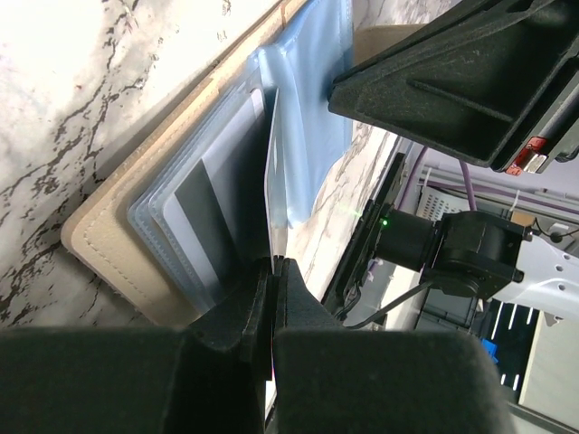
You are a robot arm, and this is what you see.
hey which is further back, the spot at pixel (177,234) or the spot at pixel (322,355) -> spot at pixel (177,234)
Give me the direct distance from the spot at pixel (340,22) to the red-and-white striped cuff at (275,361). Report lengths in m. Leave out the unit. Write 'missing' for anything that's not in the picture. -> missing
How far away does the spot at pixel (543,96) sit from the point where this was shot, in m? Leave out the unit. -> 0.144
